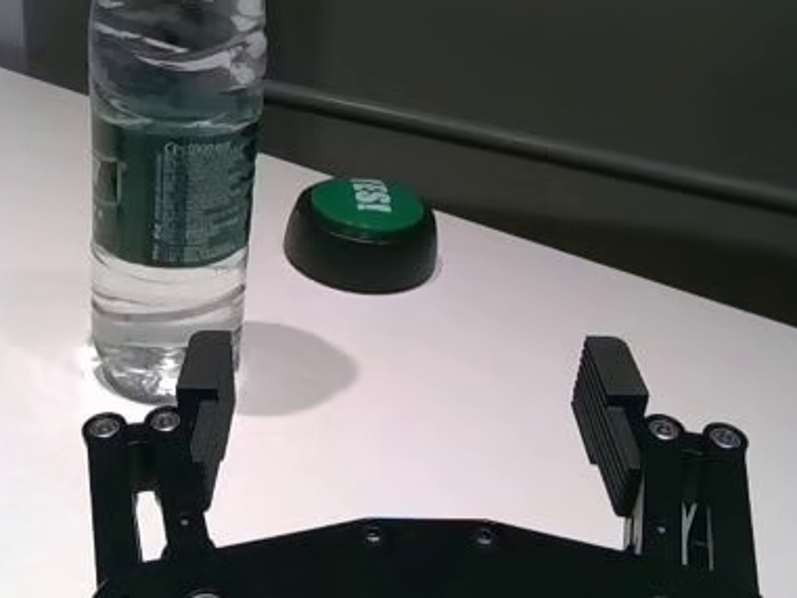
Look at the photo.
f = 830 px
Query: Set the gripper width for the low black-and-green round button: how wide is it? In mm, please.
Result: 80 mm
